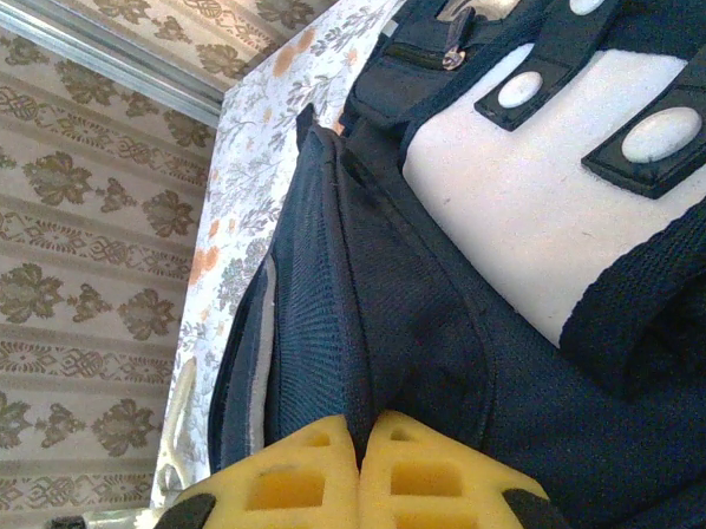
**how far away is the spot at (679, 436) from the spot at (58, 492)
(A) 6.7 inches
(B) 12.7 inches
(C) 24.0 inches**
C

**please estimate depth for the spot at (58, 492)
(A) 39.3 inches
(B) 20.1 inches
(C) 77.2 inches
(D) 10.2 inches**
B

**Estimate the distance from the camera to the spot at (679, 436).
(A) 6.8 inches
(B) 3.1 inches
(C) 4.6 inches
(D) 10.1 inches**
C

